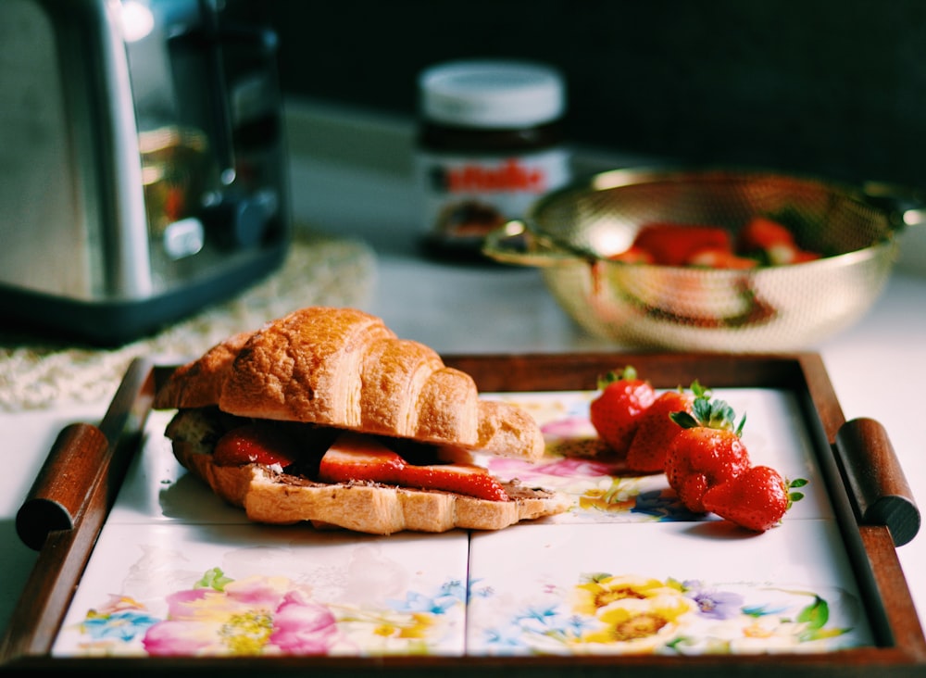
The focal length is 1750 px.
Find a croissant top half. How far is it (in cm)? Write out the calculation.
Position in the image: (349, 384)
Endpoints: (180, 368), (535, 423)
Size in pixels = √((535 - 180)² + (423 - 368)²) = 359 px
Actual size ≈ 13.5 cm
Distance from the camera = focal length × actual size / size in pixels = 1750 × 13.5 / 359 = 65.8 cm
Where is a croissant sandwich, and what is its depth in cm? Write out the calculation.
Position in the image: (348, 429)
Endpoints: (159, 390), (568, 501)
Size in pixels = √((568 - 159)² + (501 - 390)²) = 424 px
Actual size ≈ 15.8 cm
Distance from the camera = focal length × actual size / size in pixels = 1750 × 15.8 / 424 = 65.2 cm
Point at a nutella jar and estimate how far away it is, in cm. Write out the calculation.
Position in the image: (486, 147)
Endpoints: (445, 255), (519, 62)
Size in pixels = √((519 - 445)² + (255 - 62)²) = 207 px
Actual size ≈ 11.8 cm
Distance from the camera = focal length × actual size / size in pixels = 1750 × 11.8 / 207 = 99.8 cm
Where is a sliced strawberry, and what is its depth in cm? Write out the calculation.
Position in the image: (402, 472)
Endpoints: (324, 456), (504, 489)
Size in pixels = √((504 - 324)² + (489 - 456)²) = 183 px
Actual size ≈ 6.7 cm
Distance from the camera = focal length × actual size / size in pixels = 1750 × 6.7 / 183 = 64.1 cm
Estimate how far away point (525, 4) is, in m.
1.167
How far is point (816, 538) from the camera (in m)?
0.635
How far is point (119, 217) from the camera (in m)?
0.843
